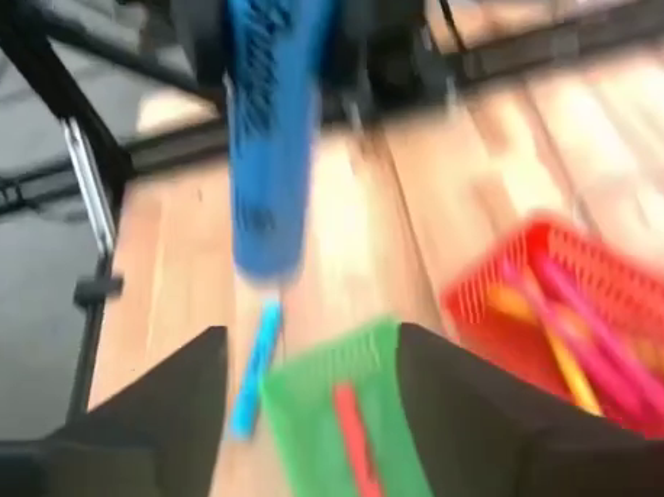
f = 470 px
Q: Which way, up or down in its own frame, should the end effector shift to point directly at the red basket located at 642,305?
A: down
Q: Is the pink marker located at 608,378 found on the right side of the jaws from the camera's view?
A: yep
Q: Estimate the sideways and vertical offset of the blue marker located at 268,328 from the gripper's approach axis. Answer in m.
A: left 0.011 m, then down 0.148 m
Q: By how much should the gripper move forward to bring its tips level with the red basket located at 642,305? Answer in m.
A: roughly 0.198 m
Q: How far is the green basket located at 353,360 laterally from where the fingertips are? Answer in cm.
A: right 5.4 cm
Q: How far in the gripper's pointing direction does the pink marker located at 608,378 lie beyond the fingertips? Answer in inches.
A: roughly 6.8 in
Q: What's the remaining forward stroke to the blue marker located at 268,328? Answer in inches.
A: roughly 11.1 in
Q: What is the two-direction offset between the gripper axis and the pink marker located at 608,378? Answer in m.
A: right 0.220 m, then down 0.128 m
